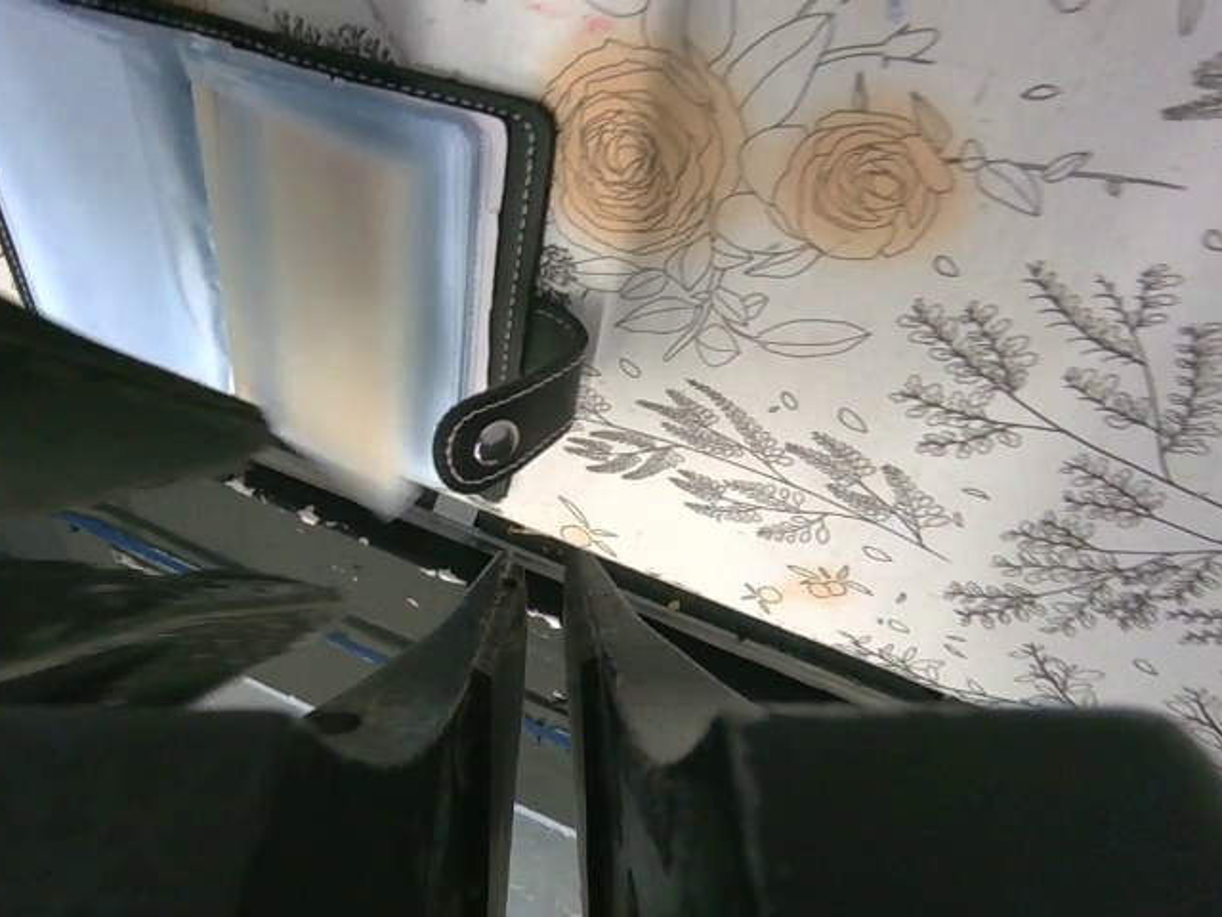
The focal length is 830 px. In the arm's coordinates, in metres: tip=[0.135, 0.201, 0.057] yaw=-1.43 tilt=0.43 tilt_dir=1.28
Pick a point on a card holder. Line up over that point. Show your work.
Card holder: pixel (167, 125)
Going straight down, the gripper lands at: (638, 407)
Error right in the picture ≈ -0.113 m
Error up in the picture ≈ 0.051 m
Picture right, in the arm's axes = (cos(yaw), sin(yaw)) = (cos(-1.43), sin(-1.43)) = (0.140, -0.990)
Picture up, in the arm's axes = (-sin(yaw), cos(yaw)) = (0.990, 0.140)
Move = error right × picture right + error up × picture up = -0.113 × (0.140, -0.990) + 0.051 × (0.990, 0.140) = (0.035, 0.119) m
New position = tip + move = (0.135, 0.201) + (0.035, 0.119) = (0.170, 0.320) m
Distance to move = √(0.035² + 0.119²) = 0.124 m
Lined up before the move (within 0.02 m)? 0.124 ≥ 0.02, so no
